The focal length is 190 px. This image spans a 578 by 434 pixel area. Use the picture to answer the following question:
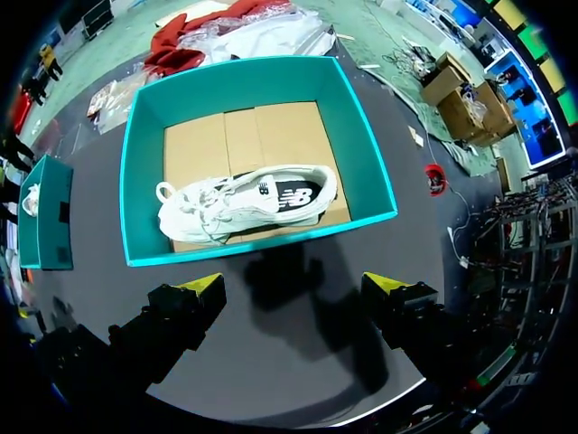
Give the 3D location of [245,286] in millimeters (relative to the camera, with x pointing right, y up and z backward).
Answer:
(-83, -140, -321)

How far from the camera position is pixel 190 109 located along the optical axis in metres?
0.313

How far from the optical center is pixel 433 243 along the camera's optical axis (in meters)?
0.395

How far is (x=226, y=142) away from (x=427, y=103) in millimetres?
2349

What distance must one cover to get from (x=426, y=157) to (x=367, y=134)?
164.0 centimetres

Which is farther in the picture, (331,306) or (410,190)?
(410,190)

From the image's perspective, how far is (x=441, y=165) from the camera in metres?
1.420

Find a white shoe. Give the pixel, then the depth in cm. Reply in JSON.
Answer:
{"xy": [244, 201], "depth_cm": 24.8}

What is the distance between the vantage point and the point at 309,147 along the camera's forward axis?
373mm

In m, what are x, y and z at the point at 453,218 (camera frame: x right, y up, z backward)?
(1.556, -0.091, -1.342)

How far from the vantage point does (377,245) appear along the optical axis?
0.369 meters

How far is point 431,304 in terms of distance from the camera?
0.060 m

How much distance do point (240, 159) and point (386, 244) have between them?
0.350 metres

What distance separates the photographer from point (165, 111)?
28.7cm

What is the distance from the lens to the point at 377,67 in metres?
1.509

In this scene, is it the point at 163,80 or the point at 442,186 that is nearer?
the point at 163,80

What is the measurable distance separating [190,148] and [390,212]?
0.375 m

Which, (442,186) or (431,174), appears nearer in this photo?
(442,186)
